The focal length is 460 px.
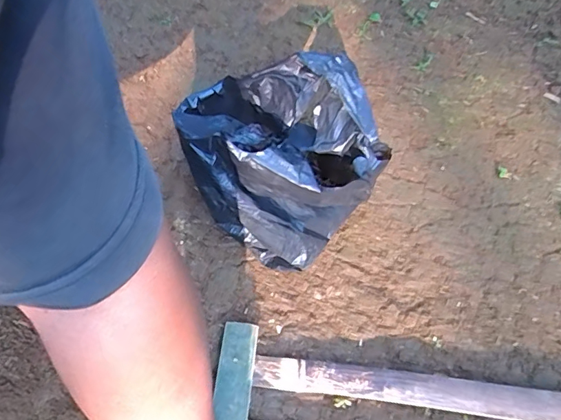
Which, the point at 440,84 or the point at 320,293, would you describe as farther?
the point at 440,84

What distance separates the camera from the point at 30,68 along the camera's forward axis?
0.474ft

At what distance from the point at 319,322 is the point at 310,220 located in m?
0.103

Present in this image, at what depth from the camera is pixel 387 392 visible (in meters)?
0.427

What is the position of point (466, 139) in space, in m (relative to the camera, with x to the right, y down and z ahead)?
(0.238, -0.091, 0.608)

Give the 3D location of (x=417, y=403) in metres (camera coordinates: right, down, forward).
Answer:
(0.120, 0.170, 0.424)

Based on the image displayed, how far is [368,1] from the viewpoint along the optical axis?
0.766 m

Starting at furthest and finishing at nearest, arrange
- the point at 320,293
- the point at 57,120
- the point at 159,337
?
1. the point at 320,293
2. the point at 159,337
3. the point at 57,120

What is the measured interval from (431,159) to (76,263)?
1.624 ft

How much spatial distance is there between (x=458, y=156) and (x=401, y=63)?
0.178 meters

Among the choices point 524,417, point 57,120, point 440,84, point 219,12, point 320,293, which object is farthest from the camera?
point 219,12

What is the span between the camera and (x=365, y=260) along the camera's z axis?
51.5 centimetres

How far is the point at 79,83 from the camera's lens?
162mm

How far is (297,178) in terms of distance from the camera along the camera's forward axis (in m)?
0.379

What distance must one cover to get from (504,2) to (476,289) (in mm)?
538

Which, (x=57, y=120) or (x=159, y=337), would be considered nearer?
(x=57, y=120)

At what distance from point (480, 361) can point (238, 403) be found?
0.234 meters

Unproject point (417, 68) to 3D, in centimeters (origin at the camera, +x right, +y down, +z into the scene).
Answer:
(19.7, -20.6, 67.6)

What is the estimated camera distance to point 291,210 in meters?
0.470

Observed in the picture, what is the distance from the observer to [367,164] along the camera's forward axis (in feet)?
1.345

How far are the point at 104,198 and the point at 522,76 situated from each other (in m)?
0.672

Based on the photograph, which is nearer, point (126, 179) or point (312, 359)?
point (126, 179)

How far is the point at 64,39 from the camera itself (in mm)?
153
